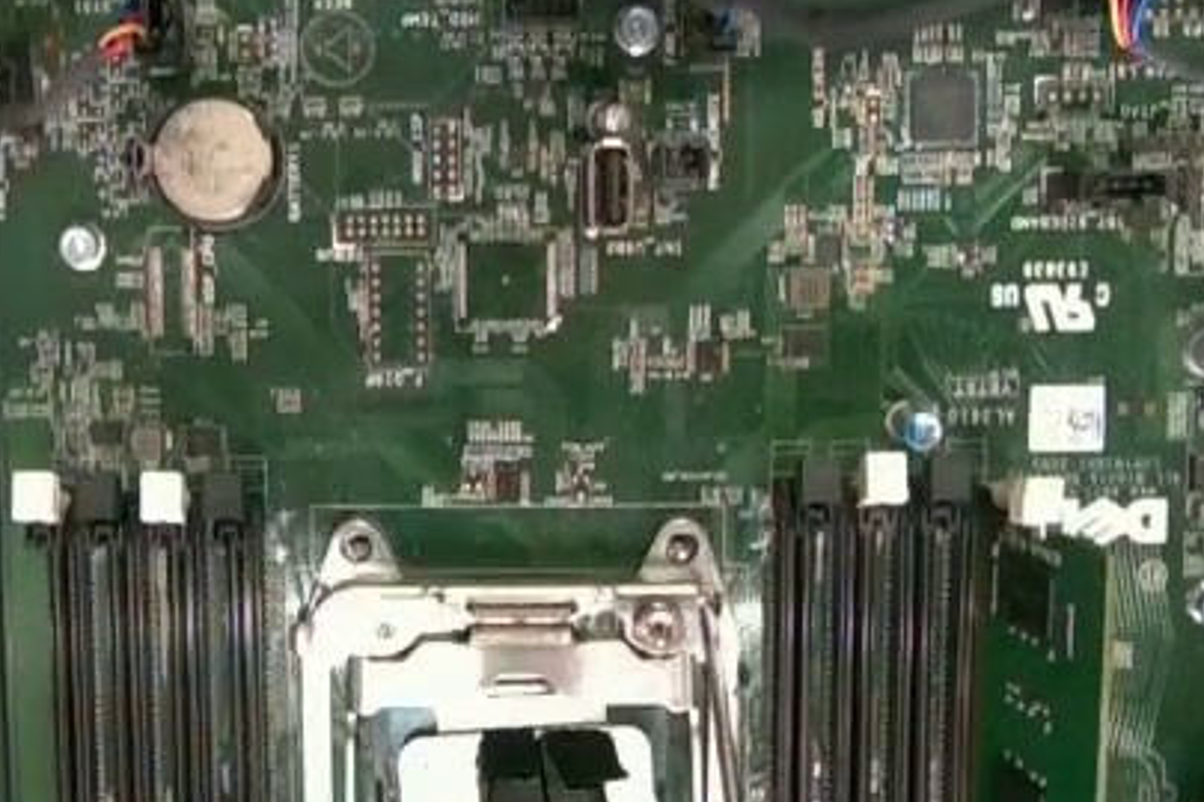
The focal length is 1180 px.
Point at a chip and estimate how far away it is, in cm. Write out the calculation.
Pixel: (940, 96)
Endpoints: (943, 69), (943, 147)
Apparent size = 147 − 69 = 78 px
True size ≈ 1.3 cm
Depth = focal length × true size ÷ apparent size = 1180 × 1.3 ÷ 78 = 19.7 cm
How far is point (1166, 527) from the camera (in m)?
0.203
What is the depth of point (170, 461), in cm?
20.4
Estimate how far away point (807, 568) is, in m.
0.202
